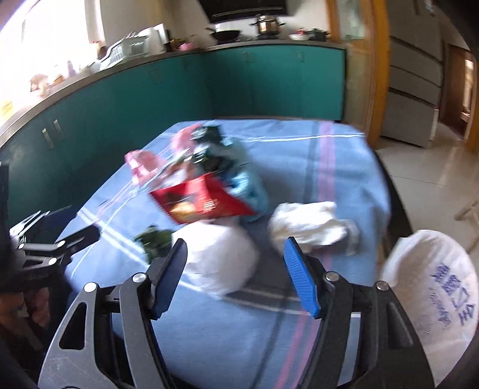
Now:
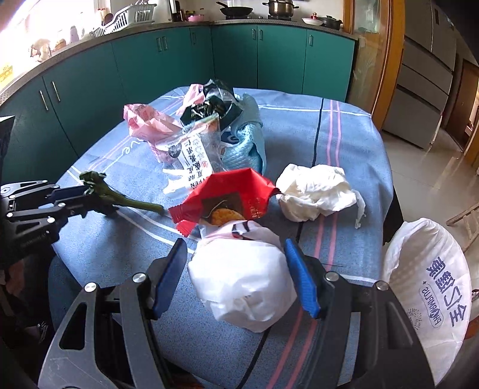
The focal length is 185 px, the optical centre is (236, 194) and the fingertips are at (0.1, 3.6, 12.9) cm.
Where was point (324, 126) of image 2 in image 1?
[315, 154]
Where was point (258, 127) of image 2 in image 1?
[250, 170]
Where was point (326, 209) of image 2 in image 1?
[317, 245]
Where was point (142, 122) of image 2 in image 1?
[145, 172]
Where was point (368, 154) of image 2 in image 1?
[361, 177]
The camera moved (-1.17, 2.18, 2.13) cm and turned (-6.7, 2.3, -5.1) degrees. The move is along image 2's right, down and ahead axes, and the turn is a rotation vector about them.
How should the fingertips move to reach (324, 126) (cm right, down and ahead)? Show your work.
Match in image 1: (315, 154)
Lens distortion: too large to triangulate
Depth by eye: about 26.7 cm
Right of the camera: about 14.5 cm
Down from the camera: about -11.2 cm
Offset = (right, down, depth) - fingertips = (14.5, -11.2, 26.7) - (0.1, 3.6, 12.9) = (14.4, -14.8, 13.8) cm
Between the fingers? no
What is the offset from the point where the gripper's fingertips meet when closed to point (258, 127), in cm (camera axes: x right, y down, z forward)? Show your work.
Match in image 1: (250, 170)
Lens distortion: too large to triangulate
Depth by eye: about 19.8 cm
Right of the camera: about 2.4 cm
Down from the camera: about -7.4 cm
Offset = (right, down, depth) - fingertips = (2.4, -7.4, 19.8) - (0.1, 3.6, 12.9) = (2.3, -11.0, 6.9) cm
Between the fingers? no
